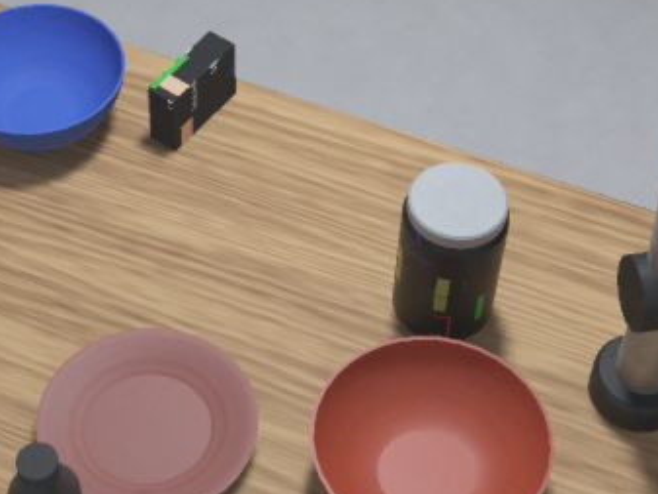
the jar at 450,250 or the box at 192,90 farther away:
the box
distance the jar at 450,250 to point 200,86:
0.33 metres
closest to lens, point 178,409 or point 192,26:
point 178,409
point 200,86 distance from viewpoint:
1.45 metres
